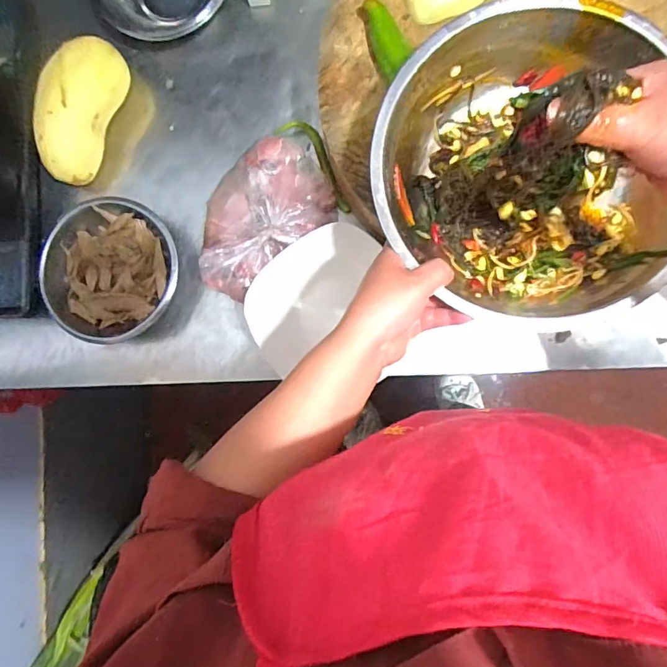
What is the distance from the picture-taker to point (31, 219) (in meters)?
0.554

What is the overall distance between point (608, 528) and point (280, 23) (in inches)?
24.41

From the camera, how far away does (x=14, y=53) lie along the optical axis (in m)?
0.542

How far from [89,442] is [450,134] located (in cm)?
98.9

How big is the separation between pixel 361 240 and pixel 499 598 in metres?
0.410

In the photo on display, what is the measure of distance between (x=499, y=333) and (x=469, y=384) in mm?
649

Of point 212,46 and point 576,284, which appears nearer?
point 576,284

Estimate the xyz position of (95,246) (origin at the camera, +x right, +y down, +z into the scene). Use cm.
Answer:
(-26.6, -9.7, 53.9)

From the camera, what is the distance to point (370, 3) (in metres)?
0.446

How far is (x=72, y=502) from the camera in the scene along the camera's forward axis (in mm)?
1035

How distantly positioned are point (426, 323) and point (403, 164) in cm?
14.7

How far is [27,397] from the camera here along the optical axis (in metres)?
0.925

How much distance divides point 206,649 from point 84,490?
1.019 metres

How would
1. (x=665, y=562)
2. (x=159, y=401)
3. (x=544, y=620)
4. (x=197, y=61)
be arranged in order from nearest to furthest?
(x=544, y=620), (x=665, y=562), (x=197, y=61), (x=159, y=401)

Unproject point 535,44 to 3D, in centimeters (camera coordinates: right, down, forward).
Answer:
(17.6, -25.2, 42.2)

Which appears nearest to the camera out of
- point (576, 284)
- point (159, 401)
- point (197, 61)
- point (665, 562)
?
point (665, 562)

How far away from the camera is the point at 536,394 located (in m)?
1.266

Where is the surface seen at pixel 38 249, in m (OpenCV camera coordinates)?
(-0.337, -0.095, 0.551)

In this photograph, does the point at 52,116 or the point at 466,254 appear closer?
the point at 466,254

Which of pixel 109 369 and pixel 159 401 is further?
pixel 159 401

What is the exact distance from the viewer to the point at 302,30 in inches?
22.87

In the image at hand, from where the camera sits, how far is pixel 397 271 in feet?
1.241

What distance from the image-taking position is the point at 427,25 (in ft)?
1.528
